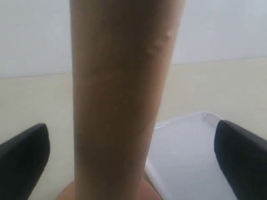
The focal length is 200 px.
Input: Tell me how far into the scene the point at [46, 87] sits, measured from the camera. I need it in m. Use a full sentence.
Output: The point at [46, 87] appears at a camera distance of 0.45 metres.
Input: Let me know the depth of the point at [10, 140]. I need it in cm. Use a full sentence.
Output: The range from the camera to the point at [10, 140] is 9 centimetres.
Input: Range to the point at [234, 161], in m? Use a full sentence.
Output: The depth of the point at [234, 161] is 0.10 metres.
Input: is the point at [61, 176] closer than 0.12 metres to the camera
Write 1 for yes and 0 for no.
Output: 0
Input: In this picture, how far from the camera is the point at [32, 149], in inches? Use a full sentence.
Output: The depth of the point at [32, 149] is 4 inches.
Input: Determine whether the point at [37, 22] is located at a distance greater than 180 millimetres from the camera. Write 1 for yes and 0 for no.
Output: 1
